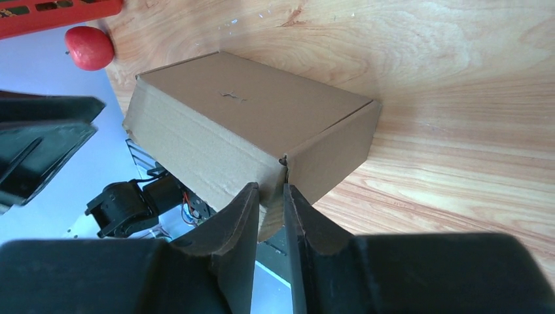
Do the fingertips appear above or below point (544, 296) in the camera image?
In the camera image, the fingertips are above point (544, 296).
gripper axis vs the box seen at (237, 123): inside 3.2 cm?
yes
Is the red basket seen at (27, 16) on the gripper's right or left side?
Confirmed: left.
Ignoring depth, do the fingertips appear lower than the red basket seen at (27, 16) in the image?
Yes.
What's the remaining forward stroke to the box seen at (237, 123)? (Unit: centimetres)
3.9 cm along the approach axis.
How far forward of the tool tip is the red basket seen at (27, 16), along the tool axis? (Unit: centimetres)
Something like 26.1 cm.
